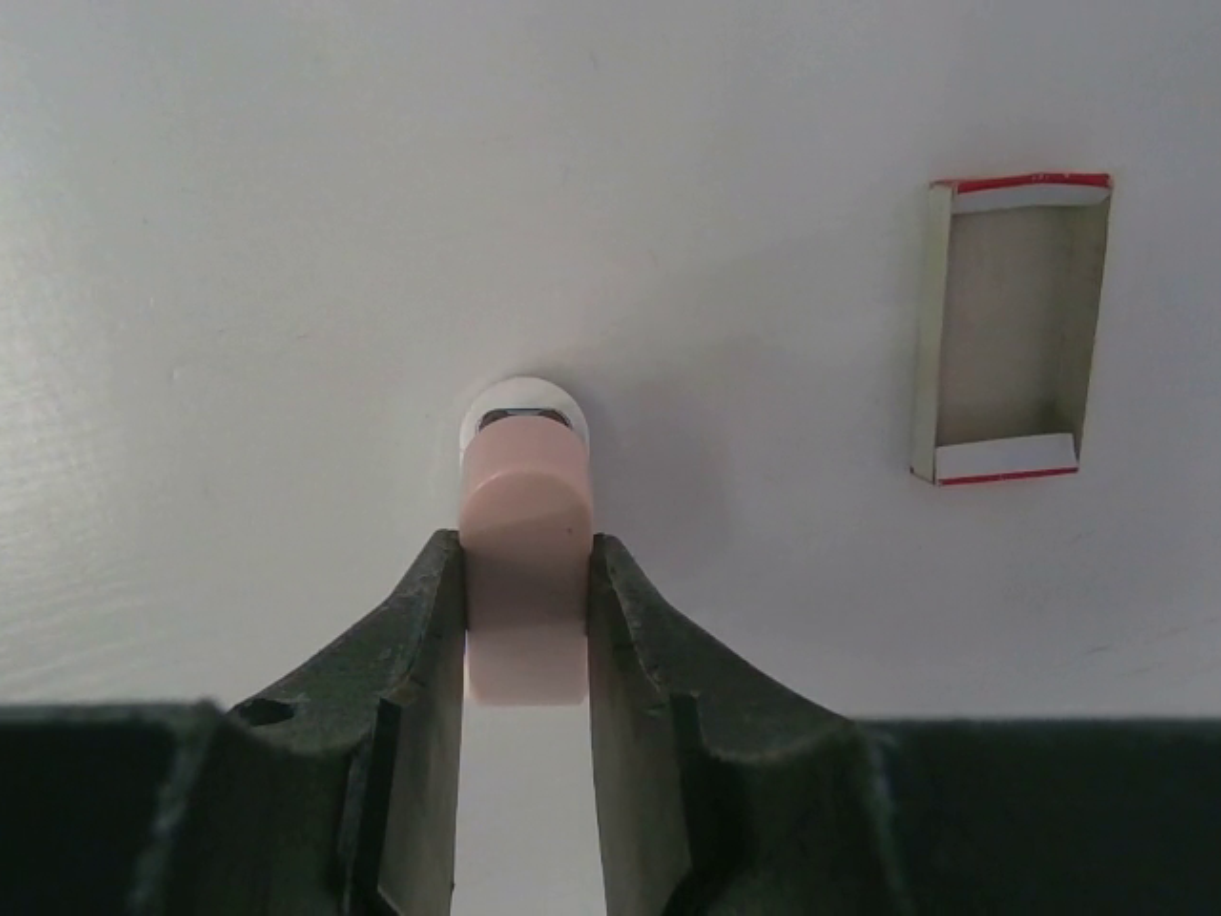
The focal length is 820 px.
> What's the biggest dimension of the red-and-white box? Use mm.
67 mm.
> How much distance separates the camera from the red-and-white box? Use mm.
182 mm.
